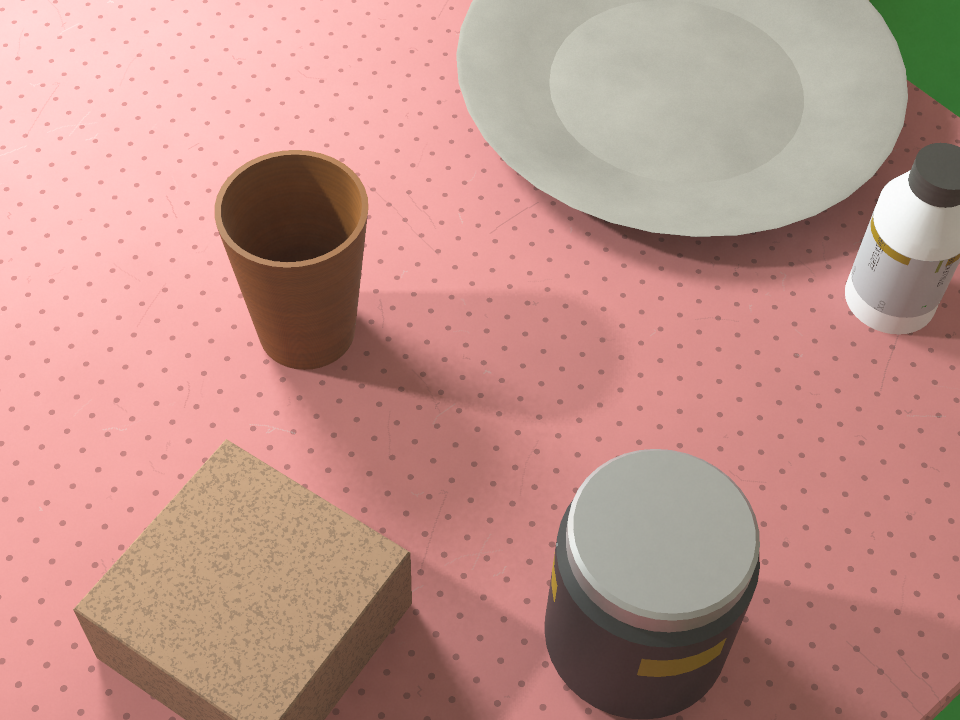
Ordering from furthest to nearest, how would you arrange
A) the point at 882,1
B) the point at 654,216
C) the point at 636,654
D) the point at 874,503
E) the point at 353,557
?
the point at 882,1
the point at 654,216
the point at 874,503
the point at 353,557
the point at 636,654

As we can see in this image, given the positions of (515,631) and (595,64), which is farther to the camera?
(595,64)

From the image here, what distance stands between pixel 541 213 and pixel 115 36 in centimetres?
28.8

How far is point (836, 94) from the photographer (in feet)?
2.780

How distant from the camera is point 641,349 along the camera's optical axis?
752mm

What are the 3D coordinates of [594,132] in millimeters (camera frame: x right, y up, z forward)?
(66, 131, 833)

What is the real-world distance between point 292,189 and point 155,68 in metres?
0.203

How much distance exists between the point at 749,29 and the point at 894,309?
9.06 inches

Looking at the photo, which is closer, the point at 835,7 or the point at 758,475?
the point at 758,475

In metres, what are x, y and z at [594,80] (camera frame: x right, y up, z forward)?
(0.068, 0.166, 0.857)

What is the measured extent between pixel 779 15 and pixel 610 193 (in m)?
0.188

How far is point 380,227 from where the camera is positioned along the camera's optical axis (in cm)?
79.4

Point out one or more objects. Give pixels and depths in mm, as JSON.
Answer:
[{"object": "plate", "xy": [686, 105], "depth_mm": 847}, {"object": "box", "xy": [247, 597], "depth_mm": 610}]

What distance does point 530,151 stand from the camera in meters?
0.806

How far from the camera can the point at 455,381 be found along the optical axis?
2.421ft

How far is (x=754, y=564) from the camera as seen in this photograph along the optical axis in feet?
1.866

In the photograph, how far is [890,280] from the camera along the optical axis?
0.730 metres

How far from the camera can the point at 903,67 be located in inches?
33.10
